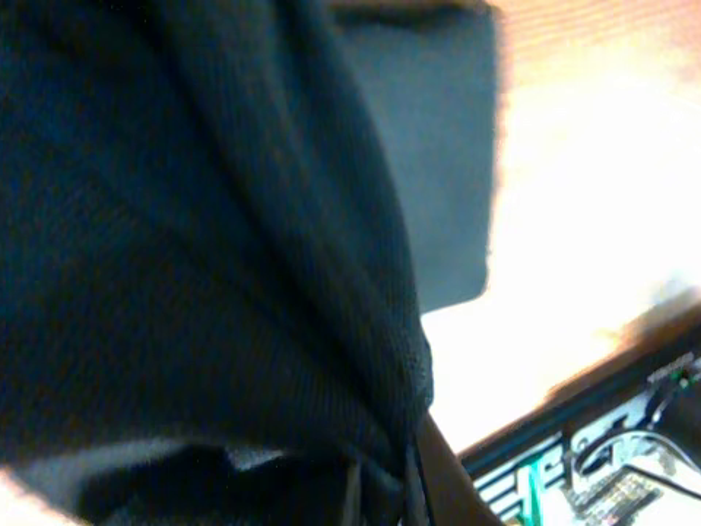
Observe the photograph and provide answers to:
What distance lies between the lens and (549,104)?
0.794 feet

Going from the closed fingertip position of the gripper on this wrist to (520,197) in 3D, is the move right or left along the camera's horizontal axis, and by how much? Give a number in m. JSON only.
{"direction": "right", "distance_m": 0.089}

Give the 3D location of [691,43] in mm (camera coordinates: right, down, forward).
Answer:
(198, -128, 260)

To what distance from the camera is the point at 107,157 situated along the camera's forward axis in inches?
5.69

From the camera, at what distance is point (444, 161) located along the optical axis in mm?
210

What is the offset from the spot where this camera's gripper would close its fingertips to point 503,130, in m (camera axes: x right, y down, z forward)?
(0.073, -0.102, 0.143)

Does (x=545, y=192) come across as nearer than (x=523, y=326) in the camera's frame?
Yes

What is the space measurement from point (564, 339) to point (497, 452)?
0.299ft

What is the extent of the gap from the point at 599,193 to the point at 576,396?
0.519ft

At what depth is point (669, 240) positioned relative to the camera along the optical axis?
1.047ft

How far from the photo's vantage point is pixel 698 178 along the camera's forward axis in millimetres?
305

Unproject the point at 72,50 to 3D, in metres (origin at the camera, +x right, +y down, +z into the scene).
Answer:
(-0.083, -0.064, 0.147)

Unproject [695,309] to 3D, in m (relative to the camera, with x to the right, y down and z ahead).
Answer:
(0.279, 0.037, 0.362)

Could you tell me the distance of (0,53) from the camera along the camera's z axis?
0.475ft

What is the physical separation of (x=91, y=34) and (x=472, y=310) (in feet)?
0.726

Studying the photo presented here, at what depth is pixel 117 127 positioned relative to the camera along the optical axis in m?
0.145

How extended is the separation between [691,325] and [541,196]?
221mm

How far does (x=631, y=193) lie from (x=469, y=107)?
0.155 metres

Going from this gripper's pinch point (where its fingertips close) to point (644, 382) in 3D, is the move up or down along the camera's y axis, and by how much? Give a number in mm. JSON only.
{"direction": "down", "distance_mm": 54}

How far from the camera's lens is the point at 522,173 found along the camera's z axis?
0.252m

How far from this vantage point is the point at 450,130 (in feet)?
0.671

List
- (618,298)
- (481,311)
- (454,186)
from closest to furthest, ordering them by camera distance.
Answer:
(454,186) → (481,311) → (618,298)

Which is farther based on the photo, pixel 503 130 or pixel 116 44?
pixel 503 130

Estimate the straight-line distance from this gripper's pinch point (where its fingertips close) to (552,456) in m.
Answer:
0.291

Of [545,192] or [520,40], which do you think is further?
[545,192]

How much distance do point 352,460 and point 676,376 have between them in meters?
0.369

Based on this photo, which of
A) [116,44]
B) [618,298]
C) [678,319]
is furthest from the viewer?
[678,319]
